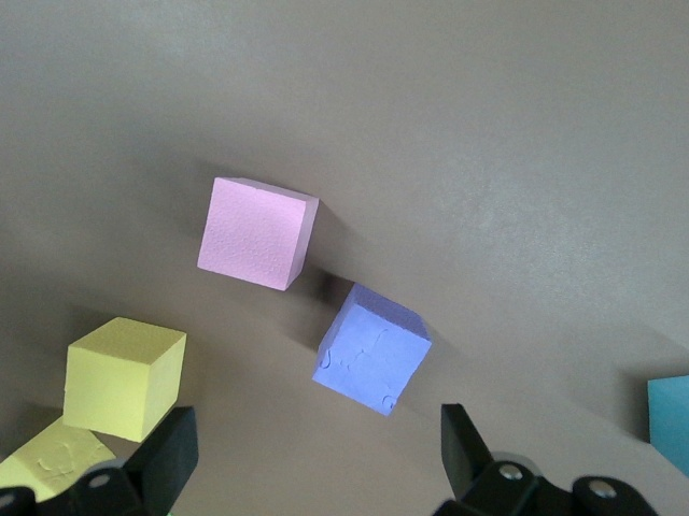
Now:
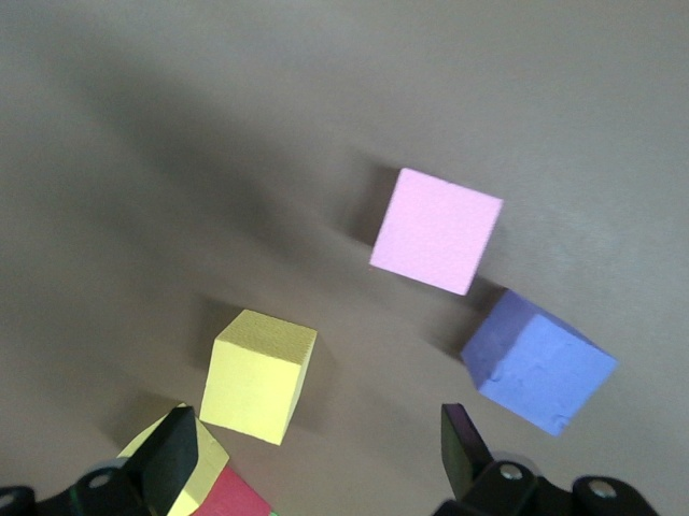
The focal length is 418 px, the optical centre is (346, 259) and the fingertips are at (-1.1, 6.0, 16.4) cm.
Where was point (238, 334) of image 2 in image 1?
[96, 340]
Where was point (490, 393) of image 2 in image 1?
[323, 380]
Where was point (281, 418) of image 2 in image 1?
[139, 418]
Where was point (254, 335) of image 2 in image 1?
[114, 341]
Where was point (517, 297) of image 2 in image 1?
[355, 289]
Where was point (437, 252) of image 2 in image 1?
[256, 252]
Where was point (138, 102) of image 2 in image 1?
out of view
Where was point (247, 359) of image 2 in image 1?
[101, 363]
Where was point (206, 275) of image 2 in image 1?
[77, 287]
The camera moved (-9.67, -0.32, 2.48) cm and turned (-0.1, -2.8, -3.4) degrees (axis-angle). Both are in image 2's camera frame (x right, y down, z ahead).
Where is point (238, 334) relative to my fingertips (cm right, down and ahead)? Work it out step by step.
Match in image 1: (96, 340)
Lens distortion: small
Corrected for the turn = (96, 340) rotated by (0.1, 2.8, 3.4) degrees = (119, 323)
Shift in x = 119 − 238 = -119 px
Pixels from centre = 119 − 346 = -227 px
Depth = (focal length × move right − pixels from centre × move ahead) / shift = (418 × (-9.67) − (-227) × 2.48) / (-119) = (-4042.06 − (-562.96)) / (-119) = -3479.1 / (-119) = 29.2 cm
Right of the camera = (x − centre x) × depth / focal length = (238 − 346) × 29.2 / 418 = -7.5 cm
Down from the camera = (y − centre y) × depth / focal length = (334 − 259) × 29.2 / 418 = 5.2 cm
From the fingertips = (right, down, depth) − fingertips = (-7.5, 5.2, 29.2) − (-1.1, 6.0, 16.4) = (-6.4, -0.8, 12.8) cm
Between the fingers? no
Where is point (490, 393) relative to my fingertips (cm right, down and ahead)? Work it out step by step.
Match in image 1: (323, 380)
Lens distortion: small
Corrected for the turn = (323, 380) rotated by (0.1, 2.8, 3.4) degrees = (336, 378)
Shift in x = 336 − 490 = -154 px
Pixels from centre = 336 − 346 = -10 px
Depth = (focal length × move right − pixels from centre × move ahead) / shift = (418 × (-9.67) − (-10) × 2.48) / (-154) = (-4042.06 − (-24.8)) / (-154) = -4017.26 / (-154) = 26.1 cm
Right of the camera = (x − centre x) × depth / focal length = (490 − 346) × 26.1 / 418 = 9.0 cm
Down from the camera = (y − centre y) × depth / focal length = (393 − 259) × 26.1 / 418 = 8.4 cm
From the fingertips = (right, down, depth) − fingertips = (9.0, 8.4, 26.1) − (-1.1, 6.0, 16.4) = (10.1, 2.4, 9.7) cm
Between the fingers? no
